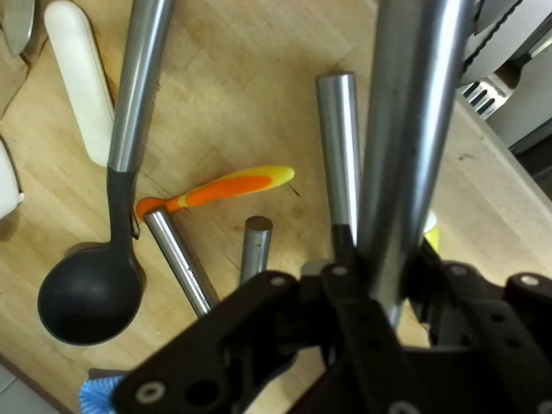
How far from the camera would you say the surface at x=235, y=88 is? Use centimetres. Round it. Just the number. 27
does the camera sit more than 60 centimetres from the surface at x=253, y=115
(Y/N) N
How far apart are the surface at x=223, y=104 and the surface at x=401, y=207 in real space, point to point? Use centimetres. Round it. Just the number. 18
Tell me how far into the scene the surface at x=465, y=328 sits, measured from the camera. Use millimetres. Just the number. 97
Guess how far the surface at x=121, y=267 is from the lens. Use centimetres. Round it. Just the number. 38
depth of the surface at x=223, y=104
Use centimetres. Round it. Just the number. 28
